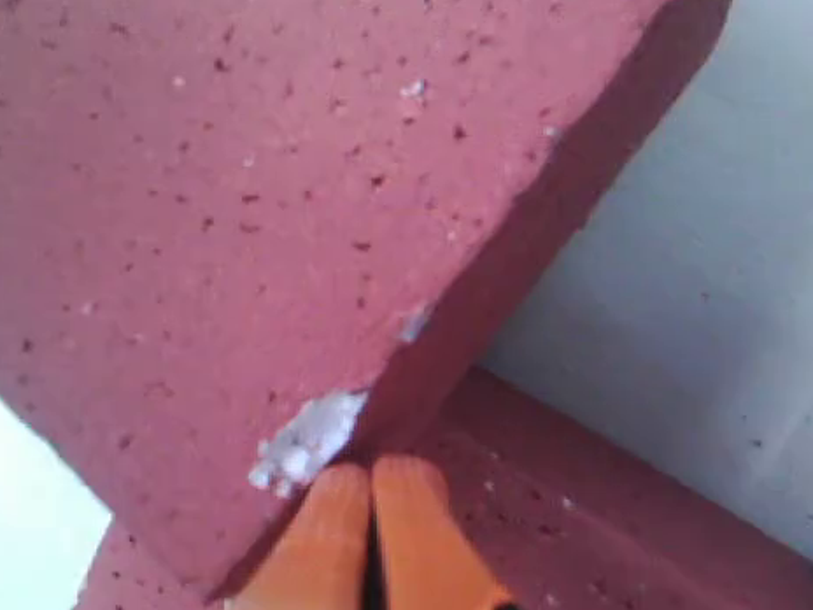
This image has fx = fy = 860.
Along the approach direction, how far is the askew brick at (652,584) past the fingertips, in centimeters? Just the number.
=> 2.1
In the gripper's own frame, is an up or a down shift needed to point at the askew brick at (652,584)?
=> down
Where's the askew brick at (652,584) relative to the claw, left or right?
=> right
